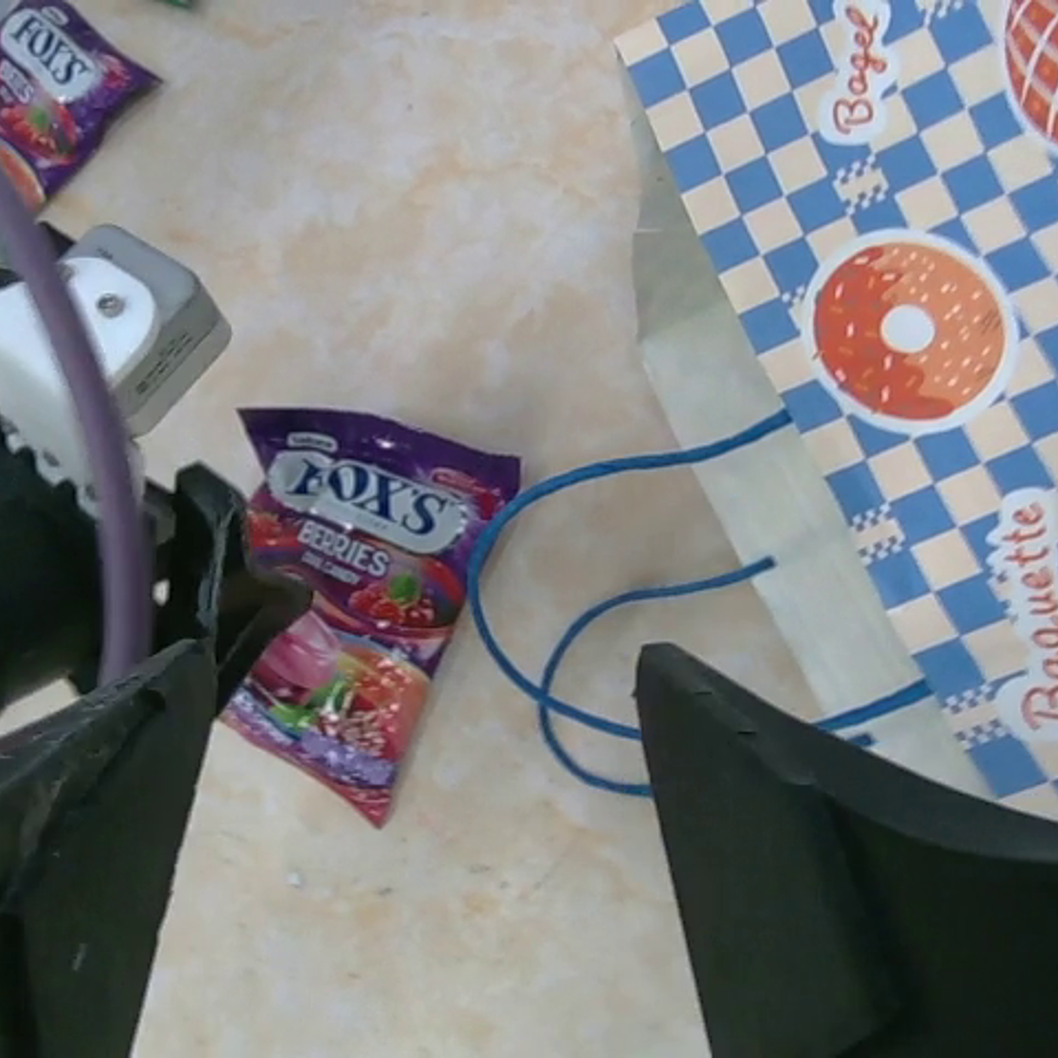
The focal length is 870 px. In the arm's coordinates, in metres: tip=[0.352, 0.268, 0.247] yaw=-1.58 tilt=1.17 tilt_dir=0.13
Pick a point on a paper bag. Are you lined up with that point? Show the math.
Paper bag: at (889, 331)
Where the gripper would land if it went straight down: (599, 730)
Gap right in the image ≈ 0.096 m
Gap up in the image ≈ 0.087 m
Image right, in the arm's axes = (cos(yaw), sin(yaw)) = (cos(-1.58), sin(-1.58)) = (-0.009, -1.000)
Image up, in the arm's axes = (-sin(yaw), cos(yaw)) = (1.000, -0.009)
Move = gap right × image right + gap up × image up = 0.096 × (-0.009, -1.000) + 0.087 × (1.000, -0.009) = (0.086, -0.097) m
Target = tip + move = (0.352, 0.268) + (0.086, -0.097) = (0.438, 0.171) m
Length of the move = √(0.086² + (-0.097)²) = 0.130 m
Lined up (within 0.02 m)? 0.130 ≥ 0.02, so no
